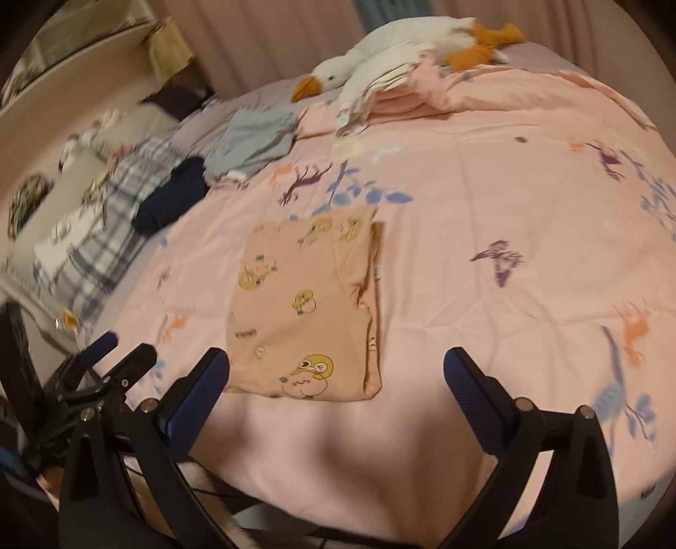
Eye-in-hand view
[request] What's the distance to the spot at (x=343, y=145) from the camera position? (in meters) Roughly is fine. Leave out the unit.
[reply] 0.51
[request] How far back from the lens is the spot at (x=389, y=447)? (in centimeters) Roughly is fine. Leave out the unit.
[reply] 17
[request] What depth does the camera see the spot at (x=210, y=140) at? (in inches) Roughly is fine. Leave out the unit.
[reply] 32
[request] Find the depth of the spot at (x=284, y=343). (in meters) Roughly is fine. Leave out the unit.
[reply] 0.25
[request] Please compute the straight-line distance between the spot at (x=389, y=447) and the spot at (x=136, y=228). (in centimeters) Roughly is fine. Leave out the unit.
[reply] 88
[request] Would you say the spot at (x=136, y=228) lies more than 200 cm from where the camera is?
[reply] no
